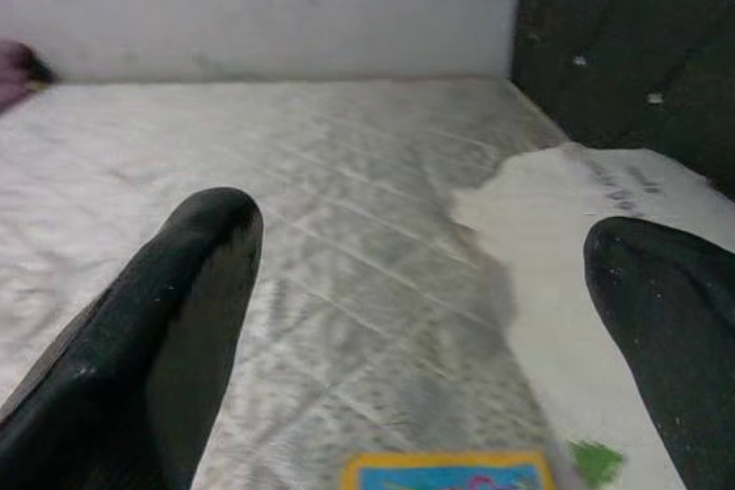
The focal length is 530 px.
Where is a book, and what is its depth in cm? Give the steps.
Location: (450, 484)
Endpoints: (340, 480), (554, 480)
Size in pixels = 554 - 340 = 214 px
Physical size ≈ 19.1 cm
Distance from the camera = focal length * physical size / size in pixels = 530 * 19.1 / 214 = 47.3 cm
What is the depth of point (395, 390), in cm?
55.9
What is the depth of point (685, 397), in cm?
7.4
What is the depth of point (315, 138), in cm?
112.8
